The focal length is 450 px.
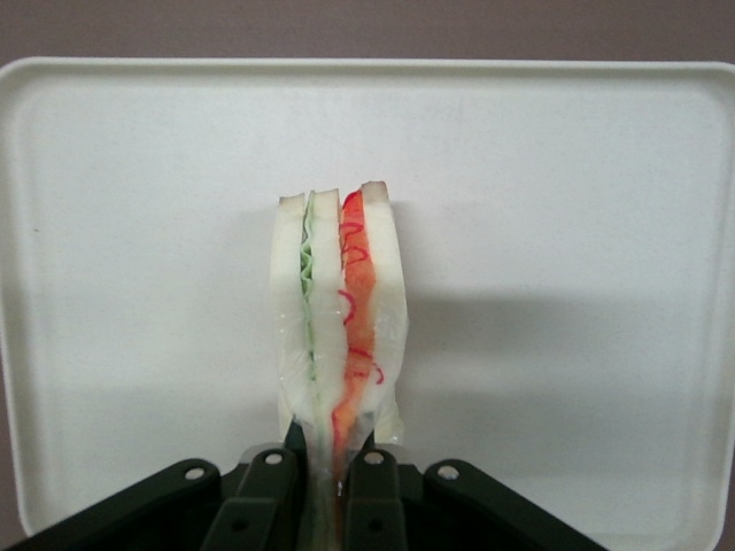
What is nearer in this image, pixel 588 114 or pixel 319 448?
pixel 319 448

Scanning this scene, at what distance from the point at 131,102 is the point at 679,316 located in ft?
0.990

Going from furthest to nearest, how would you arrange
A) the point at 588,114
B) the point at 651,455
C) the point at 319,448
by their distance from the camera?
the point at 651,455, the point at 588,114, the point at 319,448

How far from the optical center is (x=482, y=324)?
23.4cm

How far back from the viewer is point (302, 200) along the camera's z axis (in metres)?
0.166

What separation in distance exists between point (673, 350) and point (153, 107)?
297 mm

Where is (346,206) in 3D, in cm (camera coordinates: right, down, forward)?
(-0.9, -2.7, 16.1)

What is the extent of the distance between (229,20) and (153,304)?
0.487 ft

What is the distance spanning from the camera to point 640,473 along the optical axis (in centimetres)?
24.5

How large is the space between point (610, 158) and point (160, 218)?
0.231 metres

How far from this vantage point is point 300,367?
136 mm

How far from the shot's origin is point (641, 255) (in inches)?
9.00

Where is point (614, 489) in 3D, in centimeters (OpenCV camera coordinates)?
(13.6, 11.6, 24.7)

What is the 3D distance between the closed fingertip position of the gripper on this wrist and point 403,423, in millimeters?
88

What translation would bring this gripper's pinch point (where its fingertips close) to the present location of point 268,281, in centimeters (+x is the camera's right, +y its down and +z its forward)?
(-4.1, -5.2, 6.9)

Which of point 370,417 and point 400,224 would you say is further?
point 400,224

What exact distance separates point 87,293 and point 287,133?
0.135 meters

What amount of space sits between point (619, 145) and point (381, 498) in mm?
210

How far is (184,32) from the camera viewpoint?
8.54 inches

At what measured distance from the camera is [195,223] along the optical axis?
22.9 cm

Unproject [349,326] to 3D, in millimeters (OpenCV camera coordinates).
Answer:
(-7, 14, 139)

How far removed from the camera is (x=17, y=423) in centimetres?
24.2

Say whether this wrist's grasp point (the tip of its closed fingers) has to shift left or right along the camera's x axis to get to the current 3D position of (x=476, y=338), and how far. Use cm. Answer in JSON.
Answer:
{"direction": "right", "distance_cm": 6.8}

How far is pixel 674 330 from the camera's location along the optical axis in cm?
23.4

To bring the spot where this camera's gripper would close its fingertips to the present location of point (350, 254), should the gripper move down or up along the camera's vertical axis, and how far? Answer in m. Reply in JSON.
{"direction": "up", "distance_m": 0.061}

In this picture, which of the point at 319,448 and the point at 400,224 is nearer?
the point at 319,448

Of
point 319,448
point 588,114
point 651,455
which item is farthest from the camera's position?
point 651,455
